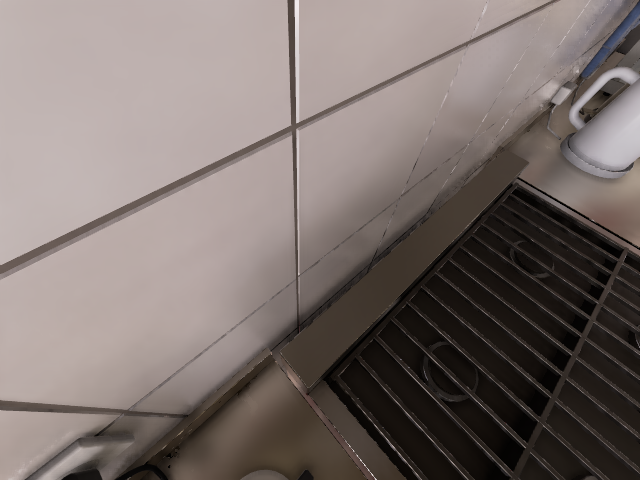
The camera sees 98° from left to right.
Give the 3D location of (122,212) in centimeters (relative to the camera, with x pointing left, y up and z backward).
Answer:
(8.7, 1.2, -12.2)

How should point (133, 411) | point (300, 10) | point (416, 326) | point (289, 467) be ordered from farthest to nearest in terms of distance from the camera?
1. point (416, 326)
2. point (289, 467)
3. point (133, 411)
4. point (300, 10)

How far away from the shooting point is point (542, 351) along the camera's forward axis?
0.521 m

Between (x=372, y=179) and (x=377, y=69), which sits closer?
(x=377, y=69)

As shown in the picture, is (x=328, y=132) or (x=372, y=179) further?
(x=372, y=179)

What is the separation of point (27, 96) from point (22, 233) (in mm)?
50

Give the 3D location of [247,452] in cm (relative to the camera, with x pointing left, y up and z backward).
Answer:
(10.3, -30.1, -39.1)

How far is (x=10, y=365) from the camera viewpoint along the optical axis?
0.131 meters

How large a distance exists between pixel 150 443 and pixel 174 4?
449 mm

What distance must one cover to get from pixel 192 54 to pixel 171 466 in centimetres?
49.4

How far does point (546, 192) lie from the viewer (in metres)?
0.723

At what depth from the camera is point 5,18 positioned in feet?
0.220

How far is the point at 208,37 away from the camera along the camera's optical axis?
100 mm

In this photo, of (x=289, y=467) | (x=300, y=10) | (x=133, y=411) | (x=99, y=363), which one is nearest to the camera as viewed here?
(x=300, y=10)

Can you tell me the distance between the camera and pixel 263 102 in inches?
5.29

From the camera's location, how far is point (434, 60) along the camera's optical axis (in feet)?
0.735

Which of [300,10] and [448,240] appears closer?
[300,10]

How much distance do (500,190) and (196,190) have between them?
69.7 centimetres

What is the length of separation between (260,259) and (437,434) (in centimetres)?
42.9

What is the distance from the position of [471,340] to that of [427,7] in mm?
534

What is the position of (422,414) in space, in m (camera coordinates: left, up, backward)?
(-0.168, -0.286, -0.453)

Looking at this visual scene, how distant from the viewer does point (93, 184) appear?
105mm

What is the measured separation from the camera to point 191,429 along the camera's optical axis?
1.261 feet
